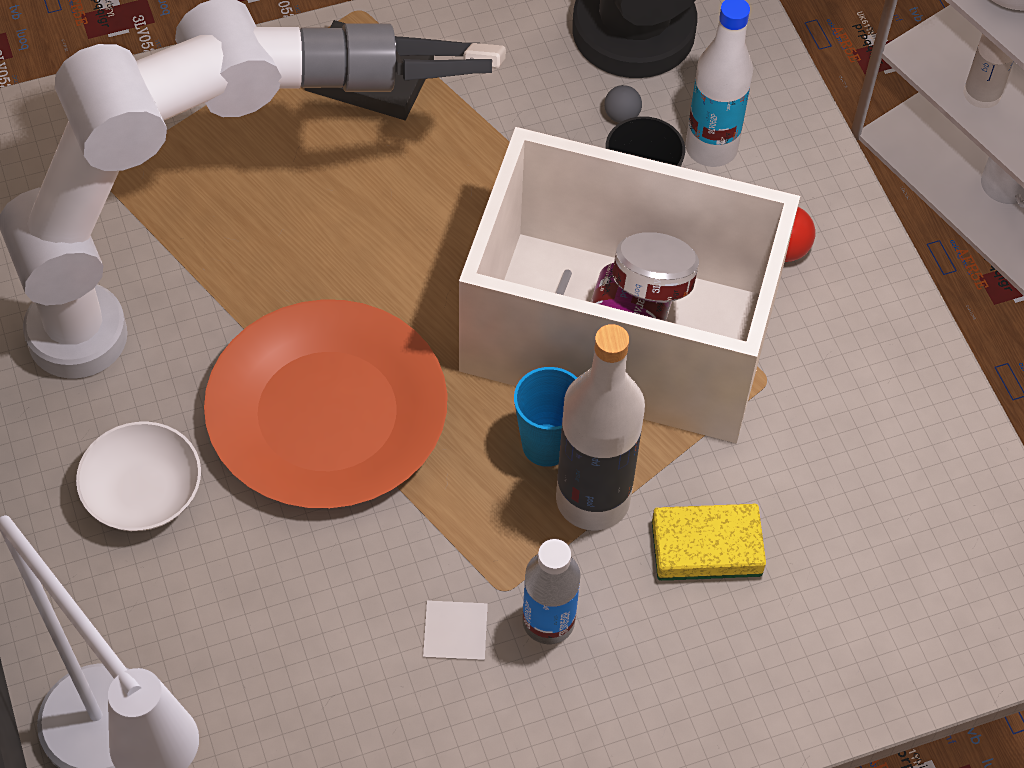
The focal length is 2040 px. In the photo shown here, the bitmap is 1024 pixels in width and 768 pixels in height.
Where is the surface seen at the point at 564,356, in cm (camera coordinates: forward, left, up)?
(206.7, -5.3, 2.8)

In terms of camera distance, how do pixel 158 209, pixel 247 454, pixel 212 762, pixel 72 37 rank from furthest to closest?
pixel 72 37 > pixel 158 209 > pixel 247 454 > pixel 212 762

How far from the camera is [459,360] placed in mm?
2133

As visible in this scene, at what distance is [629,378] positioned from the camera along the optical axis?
6.199ft

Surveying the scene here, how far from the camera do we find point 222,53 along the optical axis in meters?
1.972

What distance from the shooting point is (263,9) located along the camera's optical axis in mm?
3588

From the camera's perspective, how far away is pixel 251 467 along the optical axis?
206.8cm

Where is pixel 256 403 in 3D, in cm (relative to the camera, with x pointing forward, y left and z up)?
(212.0, 26.5, -2.0)

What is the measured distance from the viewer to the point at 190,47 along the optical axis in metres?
1.955

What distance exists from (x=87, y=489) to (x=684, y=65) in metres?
0.851

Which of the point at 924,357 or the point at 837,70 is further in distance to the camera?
the point at 837,70

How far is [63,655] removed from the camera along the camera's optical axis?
72.23 inches

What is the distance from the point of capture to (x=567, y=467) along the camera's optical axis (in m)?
1.979

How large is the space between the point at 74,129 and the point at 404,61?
1.099 ft

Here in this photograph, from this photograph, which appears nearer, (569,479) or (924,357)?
(569,479)

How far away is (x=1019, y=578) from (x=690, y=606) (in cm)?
33.3

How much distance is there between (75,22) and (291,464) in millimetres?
1726
